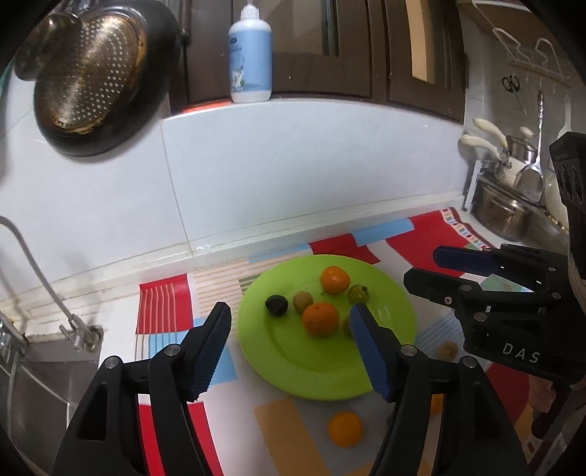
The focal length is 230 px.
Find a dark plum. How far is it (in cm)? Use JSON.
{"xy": [275, 304], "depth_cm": 26.4}
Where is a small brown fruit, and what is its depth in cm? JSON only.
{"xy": [303, 300], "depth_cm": 26.9}
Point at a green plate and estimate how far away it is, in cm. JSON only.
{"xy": [293, 362], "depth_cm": 21.8}
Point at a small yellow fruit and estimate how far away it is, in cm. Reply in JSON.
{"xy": [447, 350], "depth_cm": 19.1}
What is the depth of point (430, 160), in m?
0.40
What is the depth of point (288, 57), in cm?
26.8
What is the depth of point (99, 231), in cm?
24.8
